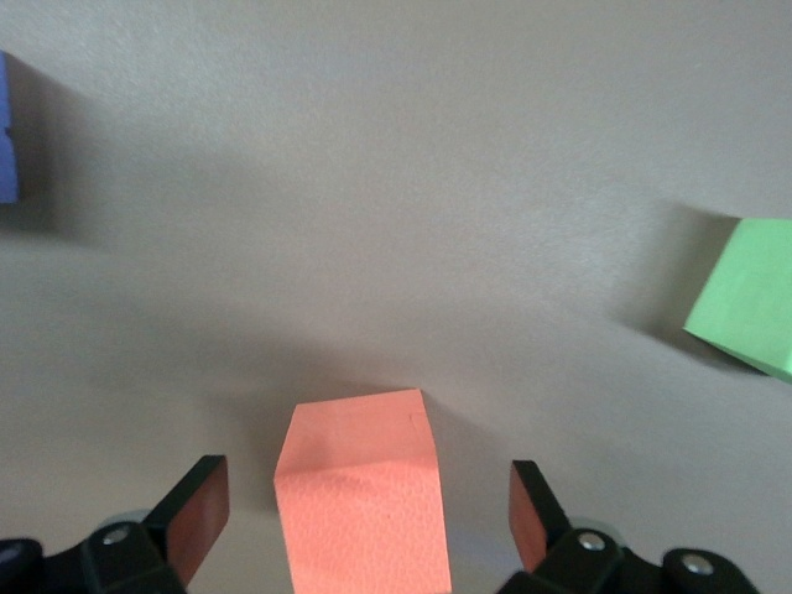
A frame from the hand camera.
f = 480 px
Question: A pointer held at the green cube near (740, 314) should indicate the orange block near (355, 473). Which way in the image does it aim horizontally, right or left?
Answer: Left

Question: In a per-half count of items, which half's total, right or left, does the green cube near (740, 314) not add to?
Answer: Left

